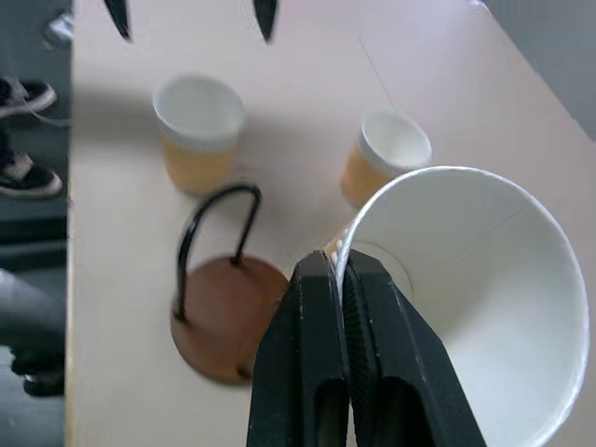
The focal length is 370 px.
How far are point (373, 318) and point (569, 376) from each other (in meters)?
0.062

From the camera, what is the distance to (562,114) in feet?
2.167

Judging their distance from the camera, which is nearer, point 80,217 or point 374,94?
point 80,217

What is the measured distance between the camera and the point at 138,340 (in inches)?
10.70

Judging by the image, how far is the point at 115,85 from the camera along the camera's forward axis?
38.6cm

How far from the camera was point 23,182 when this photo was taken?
1.039 meters

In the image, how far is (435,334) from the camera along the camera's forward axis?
0.214ft

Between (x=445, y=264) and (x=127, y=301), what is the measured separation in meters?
0.241

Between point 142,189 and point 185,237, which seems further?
point 142,189

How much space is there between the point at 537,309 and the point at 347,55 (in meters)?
0.520

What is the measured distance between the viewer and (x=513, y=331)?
4.27 inches

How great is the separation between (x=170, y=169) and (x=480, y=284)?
0.278 meters

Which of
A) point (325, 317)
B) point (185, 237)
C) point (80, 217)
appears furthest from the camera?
point (80, 217)

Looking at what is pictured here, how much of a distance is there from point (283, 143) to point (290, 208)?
0.085m

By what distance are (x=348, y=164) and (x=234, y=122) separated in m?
0.129

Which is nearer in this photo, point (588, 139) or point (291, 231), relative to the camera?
point (291, 231)

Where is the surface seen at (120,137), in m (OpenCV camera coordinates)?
(-0.169, -0.085, 0.356)

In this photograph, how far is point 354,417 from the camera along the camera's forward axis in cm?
6.5

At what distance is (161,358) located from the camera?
0.886 feet

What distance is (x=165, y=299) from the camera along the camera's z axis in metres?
0.292

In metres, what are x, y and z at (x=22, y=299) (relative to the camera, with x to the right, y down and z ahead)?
(-0.391, 0.109, 0.525)

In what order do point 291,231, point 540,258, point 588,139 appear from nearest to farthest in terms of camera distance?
point 540,258 < point 291,231 < point 588,139

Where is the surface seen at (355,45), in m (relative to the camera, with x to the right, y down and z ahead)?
(0.096, -0.278, 0.565)
